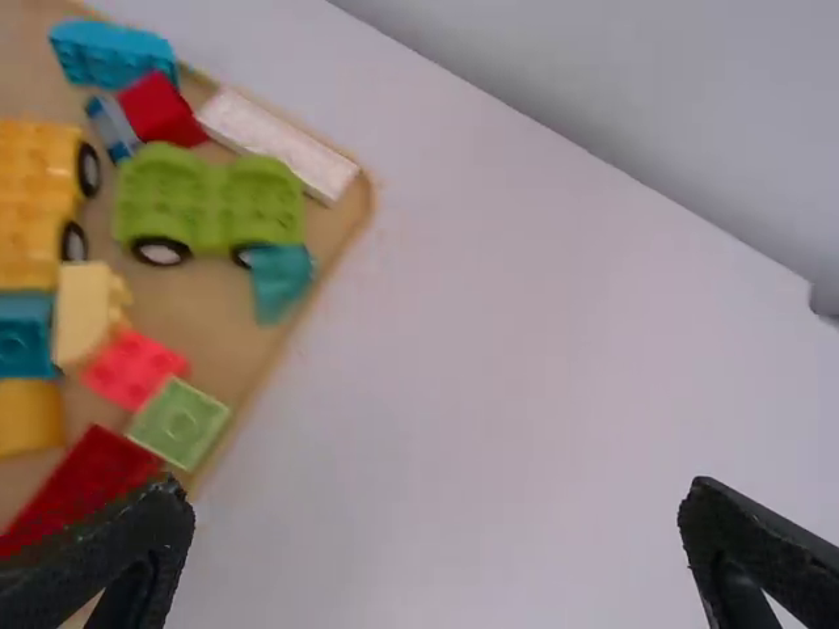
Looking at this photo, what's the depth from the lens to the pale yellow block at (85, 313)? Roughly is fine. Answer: 9 in.
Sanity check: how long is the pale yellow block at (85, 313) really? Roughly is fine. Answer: 2 in.
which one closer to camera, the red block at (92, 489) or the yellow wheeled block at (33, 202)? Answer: The red block.
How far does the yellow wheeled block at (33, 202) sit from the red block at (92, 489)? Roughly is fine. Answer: 6 in.
